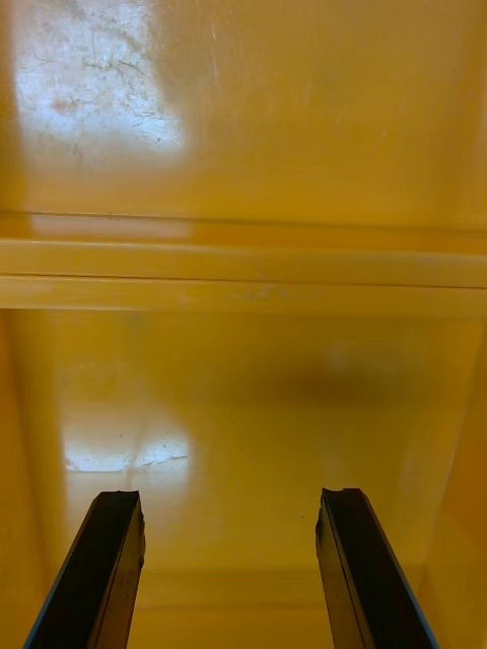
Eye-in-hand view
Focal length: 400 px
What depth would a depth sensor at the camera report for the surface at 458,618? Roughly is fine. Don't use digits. Twenty-nine centimetres.
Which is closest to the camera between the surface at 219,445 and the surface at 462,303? The surface at 462,303.
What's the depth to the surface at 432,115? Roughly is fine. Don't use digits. Twenty-one centimetres.
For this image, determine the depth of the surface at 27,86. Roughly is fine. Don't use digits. Twenty centimetres.
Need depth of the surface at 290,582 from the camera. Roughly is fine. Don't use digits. Thirty-two centimetres.
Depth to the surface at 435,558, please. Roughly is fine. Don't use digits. Thirty-one centimetres.
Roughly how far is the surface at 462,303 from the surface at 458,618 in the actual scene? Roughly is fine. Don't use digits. Twenty-six centimetres.
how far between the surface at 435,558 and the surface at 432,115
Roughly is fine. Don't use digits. Thirty-two centimetres.
